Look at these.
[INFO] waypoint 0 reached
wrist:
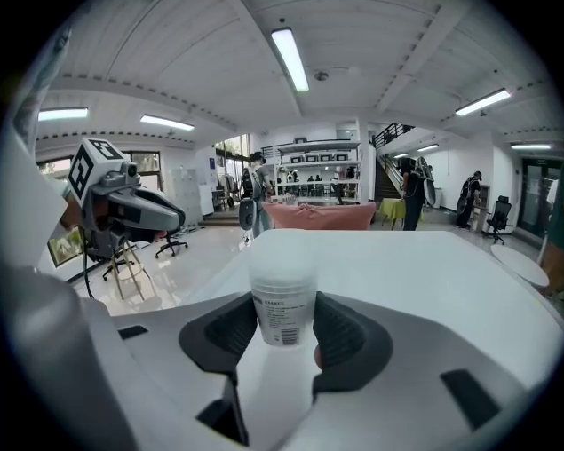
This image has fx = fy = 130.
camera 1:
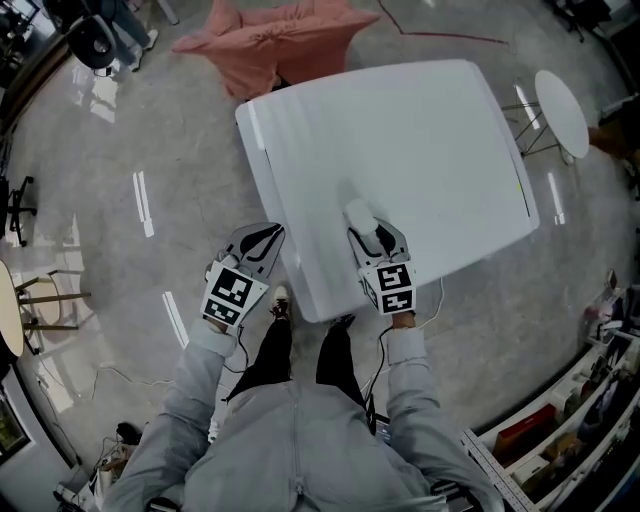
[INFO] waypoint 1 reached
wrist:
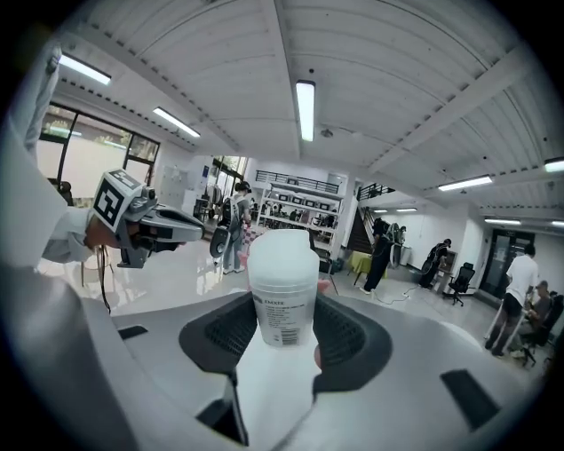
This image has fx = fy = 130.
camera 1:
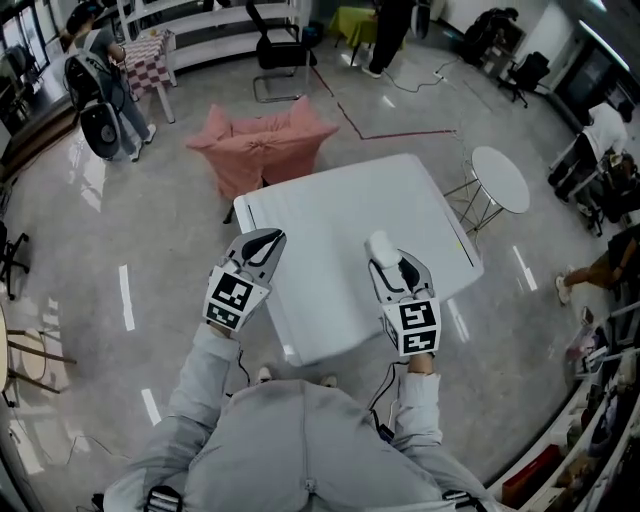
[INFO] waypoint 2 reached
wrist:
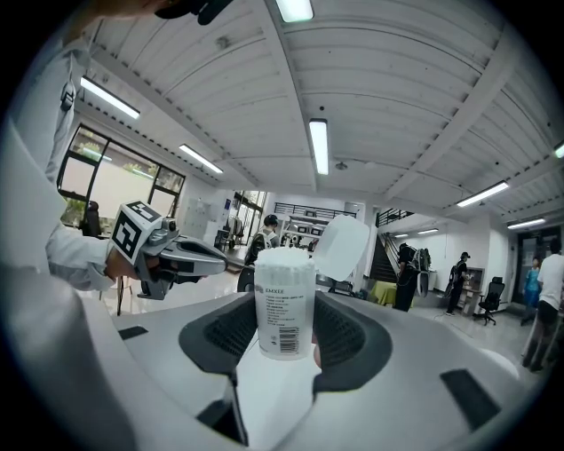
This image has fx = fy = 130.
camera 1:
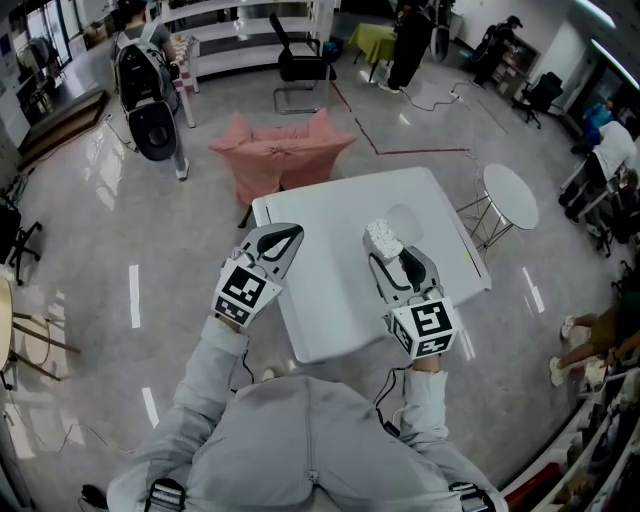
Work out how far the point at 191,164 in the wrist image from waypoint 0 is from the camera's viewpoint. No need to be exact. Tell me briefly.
Roughly 4.1 m from the viewpoint.
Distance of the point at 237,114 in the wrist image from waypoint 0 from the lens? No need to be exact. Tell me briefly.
I'd estimate 2.7 m.
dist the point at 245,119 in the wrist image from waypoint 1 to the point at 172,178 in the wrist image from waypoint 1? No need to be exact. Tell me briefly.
Looks like 2.9 m.
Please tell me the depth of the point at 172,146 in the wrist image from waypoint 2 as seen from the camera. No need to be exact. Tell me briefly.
Depth: 2.7 m.
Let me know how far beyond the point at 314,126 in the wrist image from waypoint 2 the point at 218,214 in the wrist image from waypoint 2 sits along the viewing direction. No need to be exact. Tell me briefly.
The point at 218,214 in the wrist image from waypoint 2 sits 3.7 m further back.
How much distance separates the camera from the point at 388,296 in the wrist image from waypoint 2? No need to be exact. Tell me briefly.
2.0 m from the camera.
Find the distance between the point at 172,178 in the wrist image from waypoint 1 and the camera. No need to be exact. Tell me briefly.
That's 3.4 m.
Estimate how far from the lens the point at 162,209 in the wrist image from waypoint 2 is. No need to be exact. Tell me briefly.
It's roughly 3.6 m from the lens.
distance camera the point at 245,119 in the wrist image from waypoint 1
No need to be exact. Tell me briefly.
2.3 m.
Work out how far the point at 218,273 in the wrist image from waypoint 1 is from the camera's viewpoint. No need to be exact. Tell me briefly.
Estimated at 2.2 m.
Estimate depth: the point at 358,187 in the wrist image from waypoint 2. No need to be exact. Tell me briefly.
Somewhere near 3.2 m.
